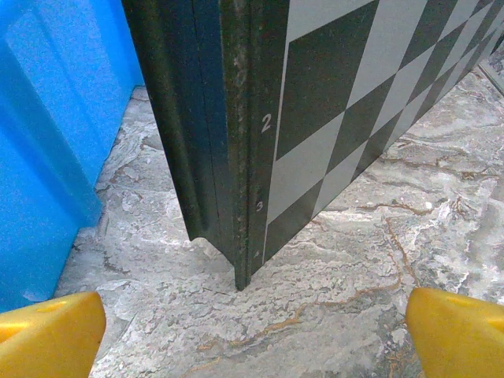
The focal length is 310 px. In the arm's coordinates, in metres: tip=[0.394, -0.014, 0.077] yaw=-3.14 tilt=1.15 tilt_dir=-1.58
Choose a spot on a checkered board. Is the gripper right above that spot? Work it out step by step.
Checkered board: pixel (354, 118)
Where the gripper would land: (253, 352)
Gap right in the image ≈ 0.043 m
Gap up in the image ≈ 0.074 m
Image right, in the arm's axes = (cos(yaw), sin(yaw)) = (cos(-3.14), sin(-3.14)) = (-1.000, -0.002)
Image up, in the arm's axes = (-sin(yaw), cos(yaw)) = (0.002, -1.000)
Move = gap right × image right + gap up × image up = 0.043 × (-1.000, -0.002) + 0.074 × (0.002, -1.000) = (-0.043, -0.074) m
New position = tip + move = (0.394, -0.014) + (-0.043, -0.074) = (0.351, -0.088) m
Length of the move = √((-0.043)² + (-0.074)²) = 0.086 m
Lined up (within 0.02 m)? 0.086 ≥ 0.02, so no
